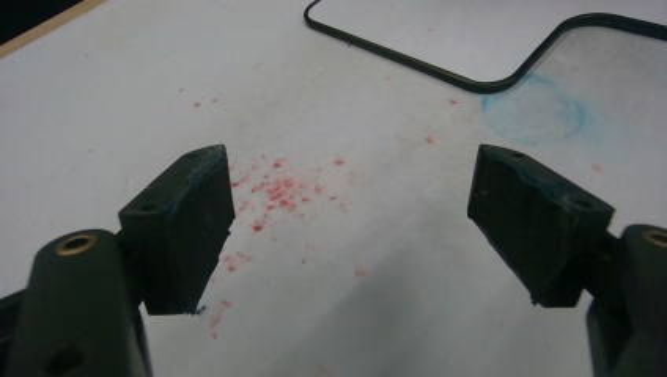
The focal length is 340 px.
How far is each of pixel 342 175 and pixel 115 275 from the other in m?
0.116

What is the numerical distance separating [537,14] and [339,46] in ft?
0.393

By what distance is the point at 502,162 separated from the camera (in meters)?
0.092

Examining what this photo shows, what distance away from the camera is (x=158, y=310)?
0.261 feet

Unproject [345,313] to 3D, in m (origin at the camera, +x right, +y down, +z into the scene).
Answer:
(0.004, 0.048, 0.131)

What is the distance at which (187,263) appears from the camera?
81 mm

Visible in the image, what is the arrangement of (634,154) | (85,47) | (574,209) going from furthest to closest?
(85,47) → (634,154) → (574,209)

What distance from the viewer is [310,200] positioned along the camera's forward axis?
16.3 centimetres

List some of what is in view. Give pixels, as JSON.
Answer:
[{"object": "faint blue ring", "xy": [537, 110]}]

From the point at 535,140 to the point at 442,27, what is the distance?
0.320 ft

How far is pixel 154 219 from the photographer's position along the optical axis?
0.236 feet

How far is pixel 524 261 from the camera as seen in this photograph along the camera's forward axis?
0.281 ft

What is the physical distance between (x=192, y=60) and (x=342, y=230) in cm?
18.6

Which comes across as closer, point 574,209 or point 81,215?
point 574,209

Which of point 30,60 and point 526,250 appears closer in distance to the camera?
point 526,250

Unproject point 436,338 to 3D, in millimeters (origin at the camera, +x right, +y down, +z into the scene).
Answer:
(36, 53, 120)

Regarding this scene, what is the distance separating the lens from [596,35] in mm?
186

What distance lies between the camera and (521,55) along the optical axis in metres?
0.185
